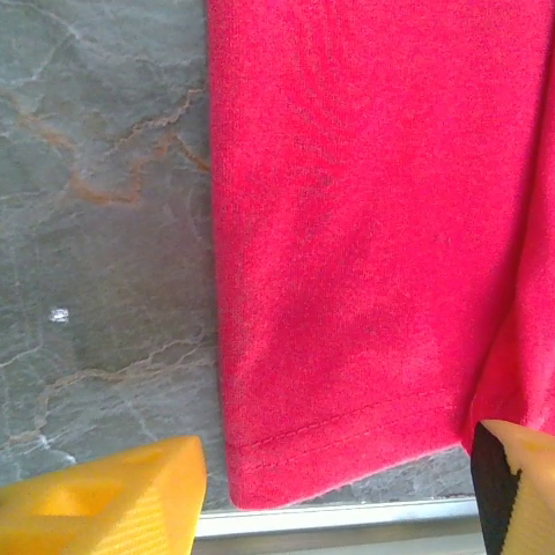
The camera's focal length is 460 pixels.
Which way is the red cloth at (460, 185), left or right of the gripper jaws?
right

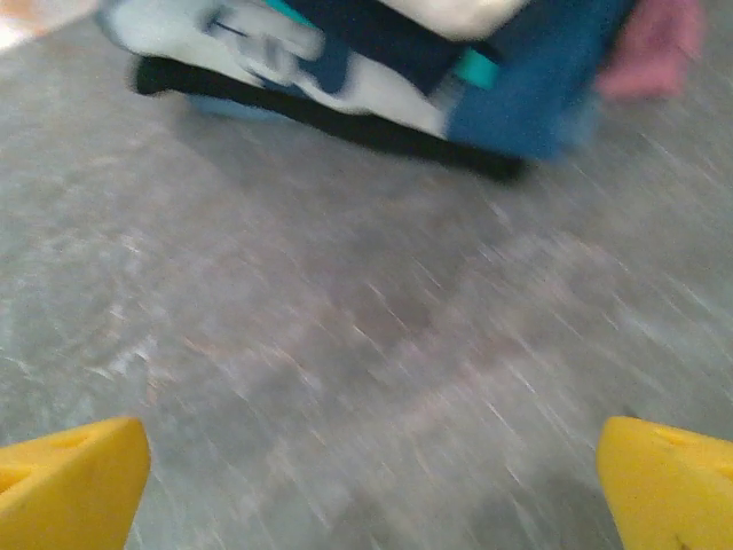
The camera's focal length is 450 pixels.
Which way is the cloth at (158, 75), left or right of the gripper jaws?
left

